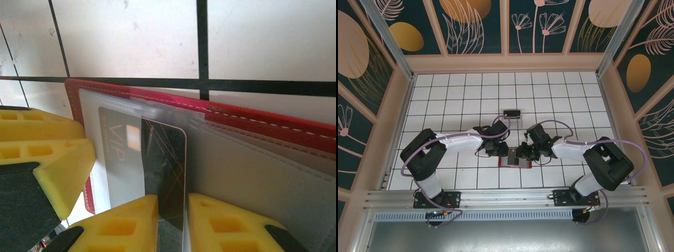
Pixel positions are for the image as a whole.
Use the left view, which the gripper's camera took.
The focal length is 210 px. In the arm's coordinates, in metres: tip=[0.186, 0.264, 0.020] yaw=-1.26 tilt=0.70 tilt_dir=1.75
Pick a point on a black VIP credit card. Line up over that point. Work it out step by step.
Black VIP credit card: at (163, 167)
Going straight down, the gripper lands at: (172, 204)
Gap right in the image: about -0.004 m
Gap up in the image: about 0.018 m
Image right, in the arm's axes = (cos(yaw), sin(yaw)) = (cos(-1.26), sin(-1.26)) = (0.306, -0.952)
Image up, in the arm's axes = (-sin(yaw), cos(yaw)) = (0.952, 0.306)
Move = gap right * image right + gap up * image up = -0.004 * (0.306, -0.952) + 0.018 * (0.952, 0.306) = (0.016, 0.009) m
New position = tip + move = (0.186, 0.264) + (0.016, 0.009) = (0.202, 0.273) m
Distance to move = sqrt(0.016^2 + 0.009^2) = 0.018 m
Lined up to begin with (within 0.02 m)? 0.018 < 0.02, so yes
